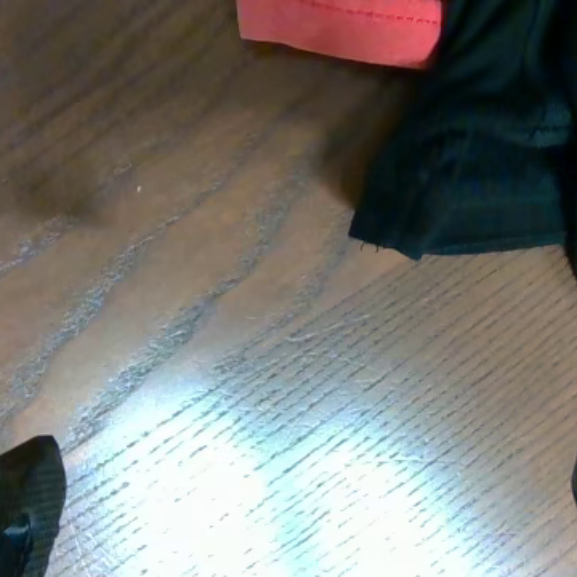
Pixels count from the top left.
Horizontally, the coral-red garment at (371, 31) is offset from the gripper to the right.
In the pointing direction, the distance still to close between the jaws and the coral-red garment is 8.4cm.
From the hand camera's perspective, the coral-red garment is offset from the gripper centerline by 7.6cm up.
